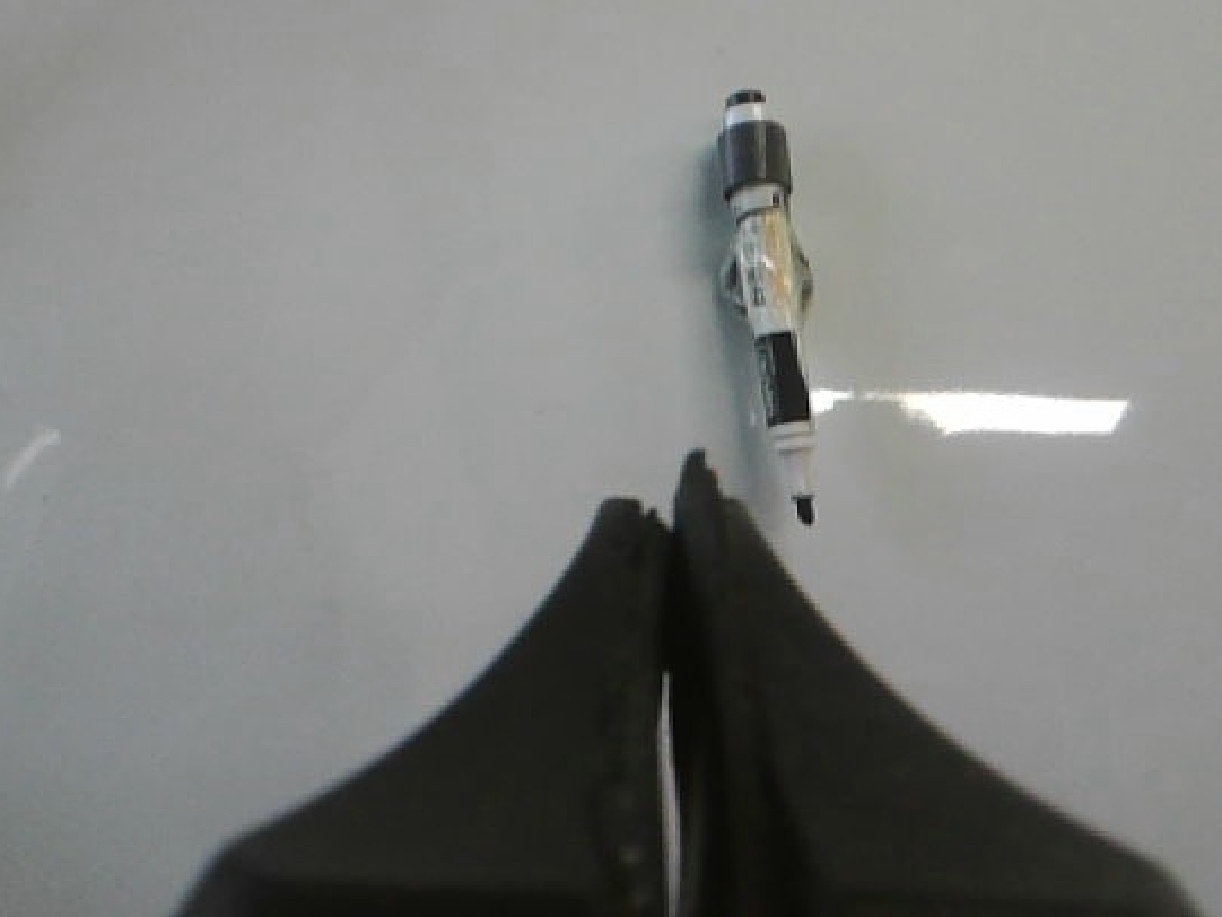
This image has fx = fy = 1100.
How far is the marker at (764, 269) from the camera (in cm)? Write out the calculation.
Physical size ≈ 14.0 cm
Opposite edges: (732, 92), (811, 523)
Size in the image = √((811 − 732)² + (523 − 92)²) = 438 px
Distance = focal length × physical size / size in the image = 1100 × 14.0 / 438 = 35.2 cm
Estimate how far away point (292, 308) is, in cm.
37.3
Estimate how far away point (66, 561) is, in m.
0.361
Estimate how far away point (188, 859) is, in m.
0.349
